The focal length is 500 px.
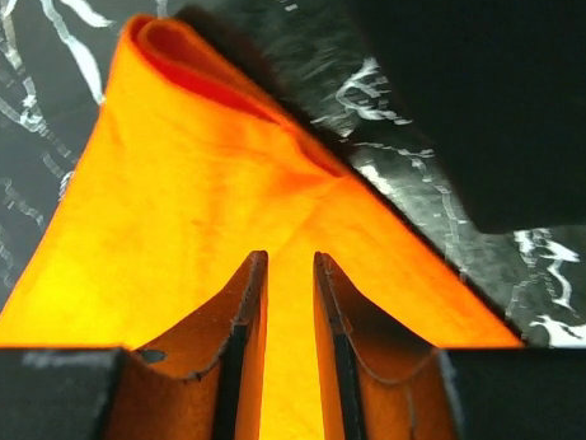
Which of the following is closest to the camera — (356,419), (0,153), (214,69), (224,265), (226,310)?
(356,419)

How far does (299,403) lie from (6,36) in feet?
0.687

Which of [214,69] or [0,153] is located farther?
[0,153]

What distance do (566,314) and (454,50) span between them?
0.381ft

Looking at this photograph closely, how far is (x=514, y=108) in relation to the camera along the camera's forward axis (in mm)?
101

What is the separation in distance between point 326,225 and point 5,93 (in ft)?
0.516

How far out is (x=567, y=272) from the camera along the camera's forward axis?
0.533ft

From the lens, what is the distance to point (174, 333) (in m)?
0.089

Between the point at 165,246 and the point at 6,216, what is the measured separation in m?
0.109

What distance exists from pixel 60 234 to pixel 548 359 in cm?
24.7

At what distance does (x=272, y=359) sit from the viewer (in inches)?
9.23

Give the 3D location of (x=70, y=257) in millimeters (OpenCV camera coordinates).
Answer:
(-111, 19, 250)

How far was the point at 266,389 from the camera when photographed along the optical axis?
246mm

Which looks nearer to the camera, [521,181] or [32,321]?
[521,181]

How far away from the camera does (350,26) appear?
150 mm

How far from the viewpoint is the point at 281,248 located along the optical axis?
0.200 meters

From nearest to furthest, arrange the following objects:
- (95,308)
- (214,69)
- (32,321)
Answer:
1. (214,69)
2. (95,308)
3. (32,321)

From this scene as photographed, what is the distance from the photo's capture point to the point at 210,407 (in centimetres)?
5.0

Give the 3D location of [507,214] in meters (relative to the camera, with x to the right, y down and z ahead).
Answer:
(0.054, -0.001, 0.124)

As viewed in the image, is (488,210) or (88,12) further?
(88,12)

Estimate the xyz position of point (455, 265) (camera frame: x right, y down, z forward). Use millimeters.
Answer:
(58, 16, 177)

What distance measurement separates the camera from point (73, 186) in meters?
0.222

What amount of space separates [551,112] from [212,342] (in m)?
0.079
